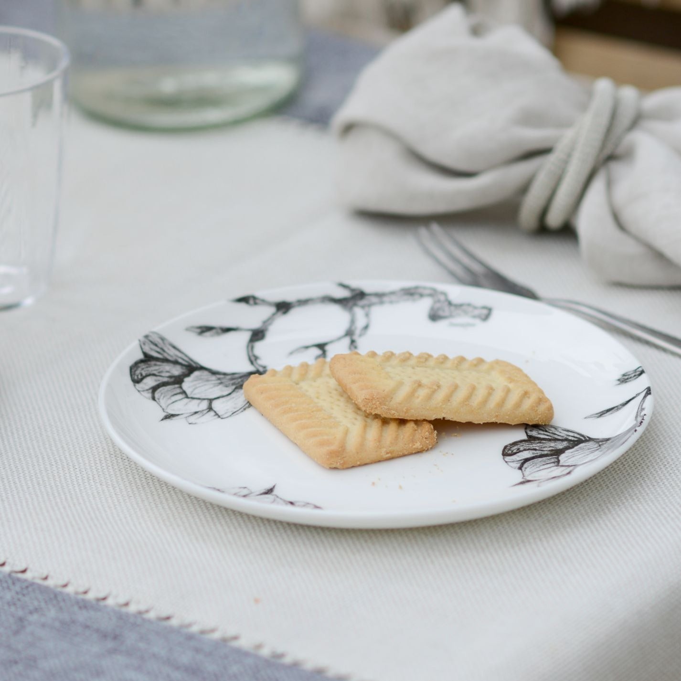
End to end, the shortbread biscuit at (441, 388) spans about 0.06 m.
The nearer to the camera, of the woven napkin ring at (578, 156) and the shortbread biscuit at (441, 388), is the shortbread biscuit.
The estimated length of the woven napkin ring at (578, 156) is 0.07 m.
